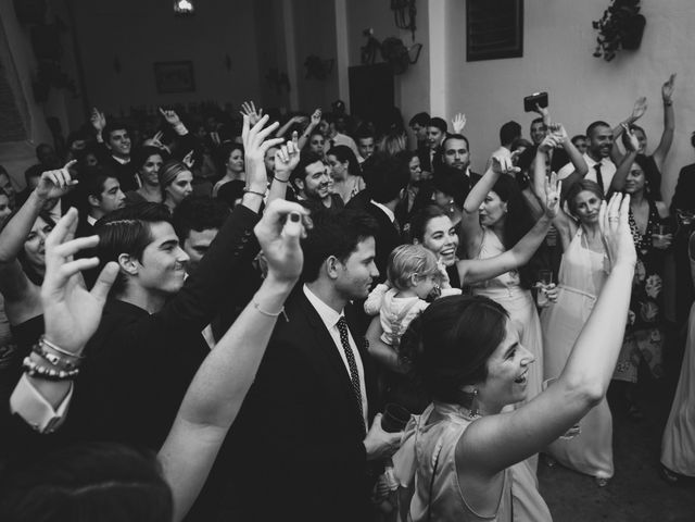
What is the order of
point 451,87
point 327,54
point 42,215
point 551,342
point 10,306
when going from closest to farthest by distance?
point 10,306 < point 42,215 < point 551,342 < point 451,87 < point 327,54

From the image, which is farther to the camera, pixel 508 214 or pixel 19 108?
pixel 19 108

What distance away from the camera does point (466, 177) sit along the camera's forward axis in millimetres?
3705

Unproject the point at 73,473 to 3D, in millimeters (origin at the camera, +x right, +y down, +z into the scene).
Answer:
(-348, 270, 721)

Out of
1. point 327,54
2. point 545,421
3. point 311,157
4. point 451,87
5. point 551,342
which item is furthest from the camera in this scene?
point 327,54

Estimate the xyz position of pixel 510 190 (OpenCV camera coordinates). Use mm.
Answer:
(974, -417, 3385)

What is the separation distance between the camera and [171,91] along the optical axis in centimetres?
1502

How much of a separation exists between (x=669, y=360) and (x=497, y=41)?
13.3 feet

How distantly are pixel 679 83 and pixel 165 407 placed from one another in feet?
16.0

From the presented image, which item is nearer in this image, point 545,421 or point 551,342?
point 545,421

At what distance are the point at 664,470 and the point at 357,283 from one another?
228cm

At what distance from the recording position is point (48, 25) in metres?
8.74

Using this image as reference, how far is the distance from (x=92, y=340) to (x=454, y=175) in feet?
9.30

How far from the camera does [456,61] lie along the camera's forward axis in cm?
741

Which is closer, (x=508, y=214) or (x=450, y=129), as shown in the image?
(x=508, y=214)

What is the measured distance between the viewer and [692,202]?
366 cm

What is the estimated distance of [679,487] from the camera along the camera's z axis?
3010 mm

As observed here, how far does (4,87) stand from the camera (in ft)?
21.5

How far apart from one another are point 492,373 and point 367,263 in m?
0.72

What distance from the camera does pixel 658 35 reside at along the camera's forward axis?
473 cm

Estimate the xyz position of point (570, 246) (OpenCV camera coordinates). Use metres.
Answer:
(1.26, -0.08, 3.21)

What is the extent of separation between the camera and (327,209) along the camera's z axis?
2.23m

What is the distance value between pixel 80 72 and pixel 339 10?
756 cm
